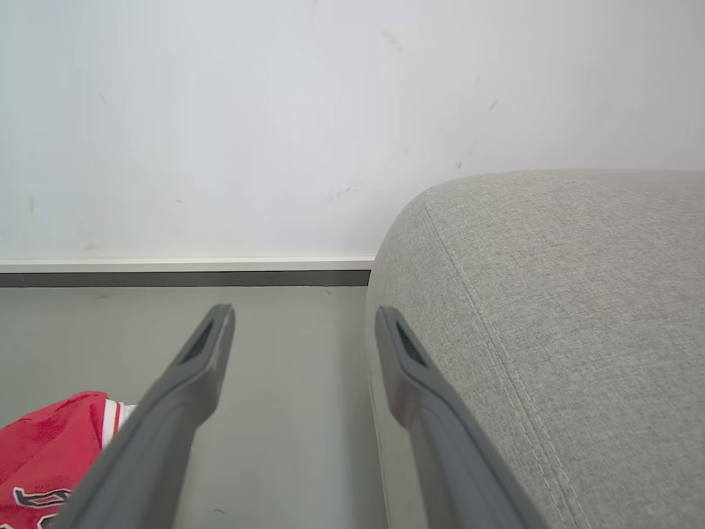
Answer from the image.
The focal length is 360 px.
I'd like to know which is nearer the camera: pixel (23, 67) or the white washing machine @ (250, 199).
not found
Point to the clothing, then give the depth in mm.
(38, 456), 257 millimetres
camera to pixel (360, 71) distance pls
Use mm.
513 millimetres
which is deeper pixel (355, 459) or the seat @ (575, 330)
pixel (355, 459)
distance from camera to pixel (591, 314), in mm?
206 millimetres
